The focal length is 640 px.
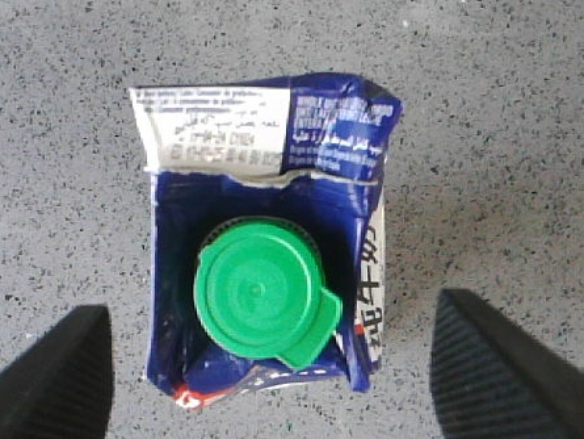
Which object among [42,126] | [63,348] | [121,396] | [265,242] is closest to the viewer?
[63,348]

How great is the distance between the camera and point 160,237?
153mm

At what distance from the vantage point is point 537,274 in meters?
0.340

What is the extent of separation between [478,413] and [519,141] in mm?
280

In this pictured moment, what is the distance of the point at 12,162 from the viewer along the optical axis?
1.192 ft

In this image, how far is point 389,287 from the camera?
0.343 m

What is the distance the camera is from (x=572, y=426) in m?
0.075

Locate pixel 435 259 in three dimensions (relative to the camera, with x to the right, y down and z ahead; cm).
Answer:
(7.6, 2.1, 34.4)

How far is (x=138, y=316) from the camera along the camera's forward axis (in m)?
0.348

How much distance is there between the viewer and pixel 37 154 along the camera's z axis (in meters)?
0.363

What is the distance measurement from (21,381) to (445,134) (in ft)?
0.985

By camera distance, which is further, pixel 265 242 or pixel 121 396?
pixel 121 396

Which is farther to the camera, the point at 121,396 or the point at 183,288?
the point at 121,396

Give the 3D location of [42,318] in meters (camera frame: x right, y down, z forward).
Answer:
(-0.133, 0.052, 0.350)

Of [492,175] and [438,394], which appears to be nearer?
[438,394]

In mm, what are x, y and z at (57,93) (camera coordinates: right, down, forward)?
(-135, -72, 368)

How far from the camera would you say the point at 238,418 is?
33.7 centimetres

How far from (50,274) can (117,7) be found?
15.9cm

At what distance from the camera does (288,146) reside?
0.157 m

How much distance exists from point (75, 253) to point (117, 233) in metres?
0.025

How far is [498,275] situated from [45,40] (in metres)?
0.288

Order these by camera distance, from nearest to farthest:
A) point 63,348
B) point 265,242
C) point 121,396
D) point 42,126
point 63,348
point 265,242
point 121,396
point 42,126

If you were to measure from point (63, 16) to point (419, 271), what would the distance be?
25.2cm
